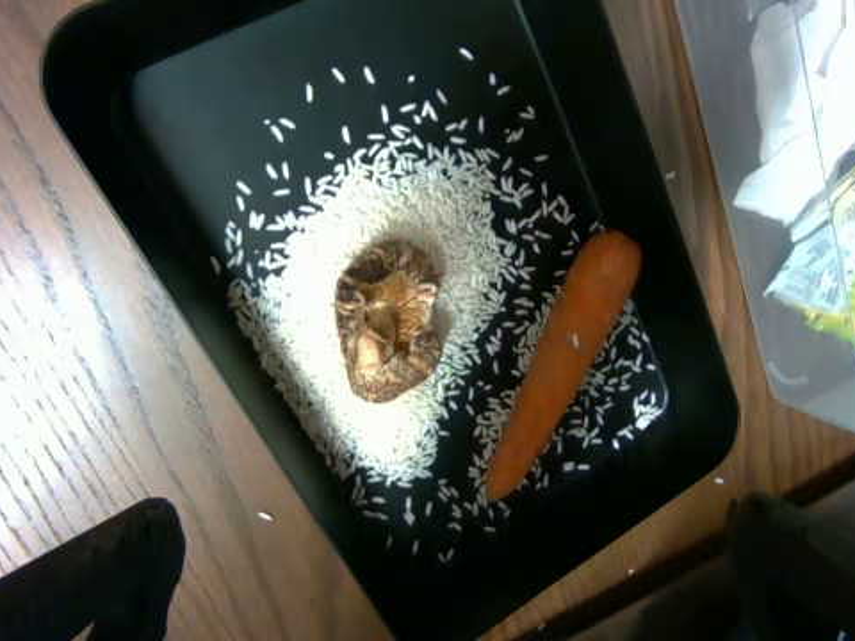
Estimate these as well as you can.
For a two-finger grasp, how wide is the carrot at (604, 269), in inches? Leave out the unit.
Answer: 0.9
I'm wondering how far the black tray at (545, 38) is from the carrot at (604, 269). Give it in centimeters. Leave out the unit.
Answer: 10.2
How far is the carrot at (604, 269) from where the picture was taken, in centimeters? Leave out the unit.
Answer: 25.1
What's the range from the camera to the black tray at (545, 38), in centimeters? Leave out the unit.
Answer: 24.5
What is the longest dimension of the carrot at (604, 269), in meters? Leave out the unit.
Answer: 0.134
